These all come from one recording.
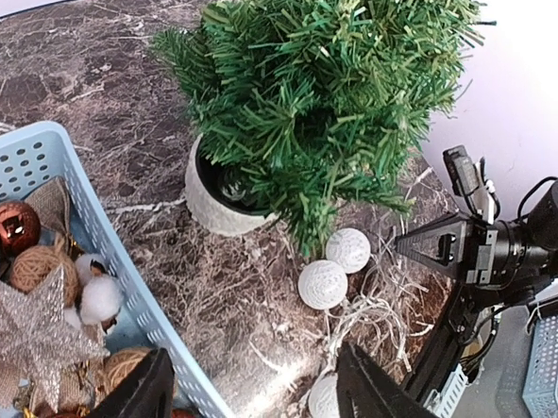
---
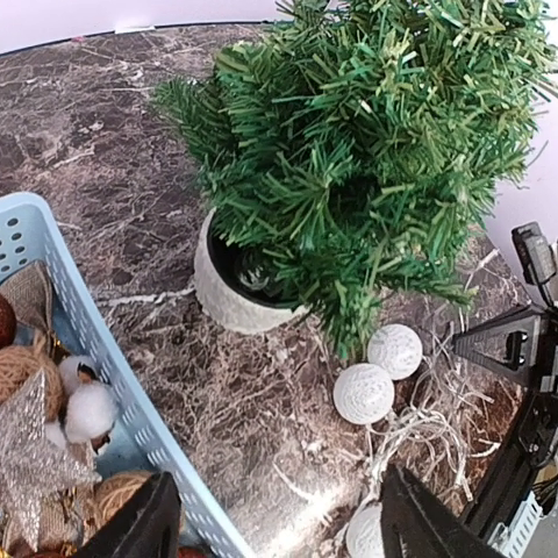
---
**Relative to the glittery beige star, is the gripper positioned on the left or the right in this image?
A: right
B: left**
A: right

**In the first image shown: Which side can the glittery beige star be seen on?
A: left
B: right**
A: left

